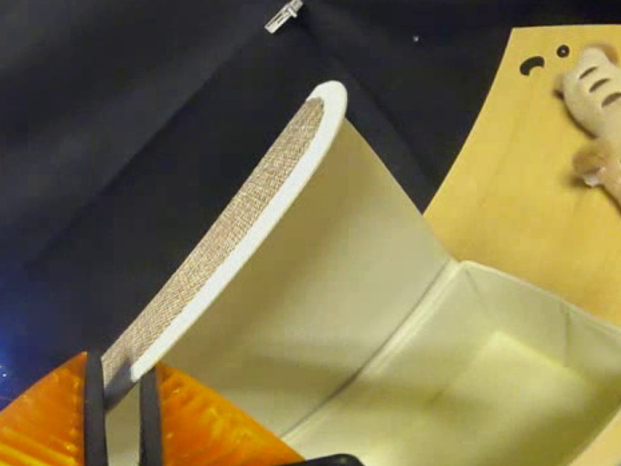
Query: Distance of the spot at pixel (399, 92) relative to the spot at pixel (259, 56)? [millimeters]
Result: 330mm
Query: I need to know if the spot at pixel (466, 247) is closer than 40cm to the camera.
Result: no
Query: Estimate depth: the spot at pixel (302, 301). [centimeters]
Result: 17.0cm
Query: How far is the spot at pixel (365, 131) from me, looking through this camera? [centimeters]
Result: 94.2cm
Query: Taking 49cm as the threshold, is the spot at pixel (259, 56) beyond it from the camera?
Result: yes
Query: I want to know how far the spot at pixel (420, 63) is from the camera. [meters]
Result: 0.852m
